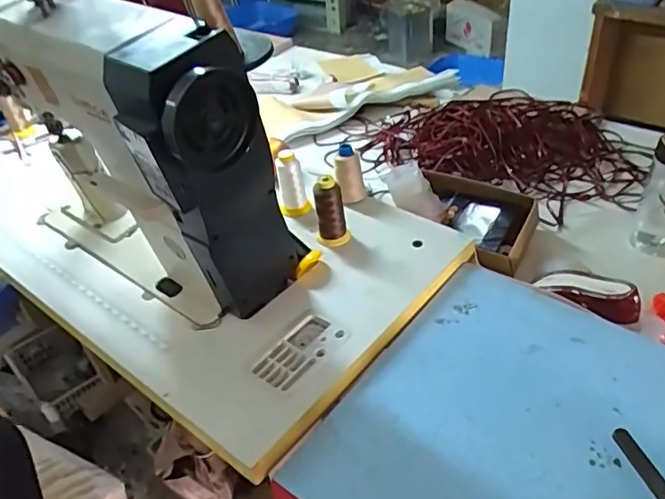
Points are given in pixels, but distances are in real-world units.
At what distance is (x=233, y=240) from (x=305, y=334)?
0.630 ft

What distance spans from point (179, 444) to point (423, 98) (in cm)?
114.7

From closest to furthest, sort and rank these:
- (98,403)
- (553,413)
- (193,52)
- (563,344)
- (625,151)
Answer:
(193,52) → (553,413) → (563,344) → (625,151) → (98,403)

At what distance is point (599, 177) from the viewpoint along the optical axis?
1.257 m

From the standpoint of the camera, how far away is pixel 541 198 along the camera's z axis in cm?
120.8

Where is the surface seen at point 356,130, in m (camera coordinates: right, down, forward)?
(0.068, -0.329, 1.556)

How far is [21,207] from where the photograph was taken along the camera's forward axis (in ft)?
4.000

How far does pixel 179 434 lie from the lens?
1112 mm

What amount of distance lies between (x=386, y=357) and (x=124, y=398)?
1.173 meters

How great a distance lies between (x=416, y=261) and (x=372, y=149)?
57.5 centimetres

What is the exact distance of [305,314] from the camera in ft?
2.942

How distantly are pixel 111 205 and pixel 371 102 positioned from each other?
2.742 feet

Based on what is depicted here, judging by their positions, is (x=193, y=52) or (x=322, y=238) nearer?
(x=193, y=52)

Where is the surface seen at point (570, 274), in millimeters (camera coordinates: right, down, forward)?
(426, 44, 980)

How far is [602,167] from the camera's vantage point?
1290 mm

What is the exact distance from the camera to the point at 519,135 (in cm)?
137.0

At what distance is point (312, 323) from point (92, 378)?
44.01 inches

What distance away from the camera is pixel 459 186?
3.883ft

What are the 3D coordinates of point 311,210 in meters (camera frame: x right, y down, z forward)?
(-0.040, -0.075, 1.094)

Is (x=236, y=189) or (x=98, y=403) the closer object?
(x=236, y=189)

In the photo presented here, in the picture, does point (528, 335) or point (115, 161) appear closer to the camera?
point (115, 161)

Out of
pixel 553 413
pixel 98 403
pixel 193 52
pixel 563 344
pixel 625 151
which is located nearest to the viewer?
pixel 193 52

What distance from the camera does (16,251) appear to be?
1.105m
